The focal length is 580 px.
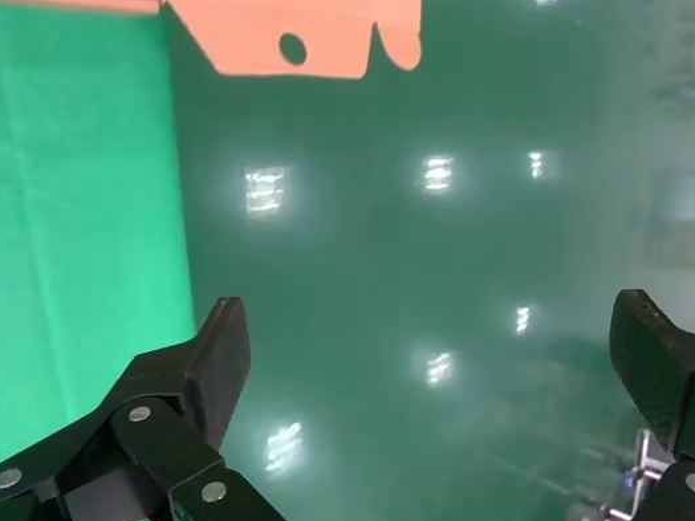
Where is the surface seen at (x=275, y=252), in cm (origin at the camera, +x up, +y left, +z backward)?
(0.7, 6.2, -51.4)

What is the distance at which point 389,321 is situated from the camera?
0.63 m

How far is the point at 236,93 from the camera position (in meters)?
0.46

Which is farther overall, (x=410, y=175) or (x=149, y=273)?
(x=410, y=175)

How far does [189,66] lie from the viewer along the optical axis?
0.44 metres

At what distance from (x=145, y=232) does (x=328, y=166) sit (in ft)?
0.59

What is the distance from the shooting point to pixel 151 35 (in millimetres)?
415

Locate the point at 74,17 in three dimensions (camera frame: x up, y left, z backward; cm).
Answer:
(15.2, 17.0, -37.9)

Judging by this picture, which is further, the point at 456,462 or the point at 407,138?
the point at 456,462

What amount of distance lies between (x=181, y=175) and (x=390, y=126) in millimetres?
227

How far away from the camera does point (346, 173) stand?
556 mm

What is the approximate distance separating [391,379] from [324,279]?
0.550 feet

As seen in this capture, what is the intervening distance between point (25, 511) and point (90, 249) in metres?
0.35

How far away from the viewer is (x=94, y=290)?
1.353 ft

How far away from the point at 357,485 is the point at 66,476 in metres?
0.59

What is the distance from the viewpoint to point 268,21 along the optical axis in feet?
1.37

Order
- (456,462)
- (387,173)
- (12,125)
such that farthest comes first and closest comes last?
1. (456,462)
2. (387,173)
3. (12,125)

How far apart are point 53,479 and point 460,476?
801mm

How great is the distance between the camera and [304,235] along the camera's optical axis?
0.53 meters

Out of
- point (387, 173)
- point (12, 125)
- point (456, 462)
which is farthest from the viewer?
point (456, 462)

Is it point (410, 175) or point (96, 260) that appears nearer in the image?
point (96, 260)

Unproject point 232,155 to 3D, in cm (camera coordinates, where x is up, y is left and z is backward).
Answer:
(8.3, 9.0, -47.1)

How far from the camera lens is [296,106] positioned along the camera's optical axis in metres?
0.50
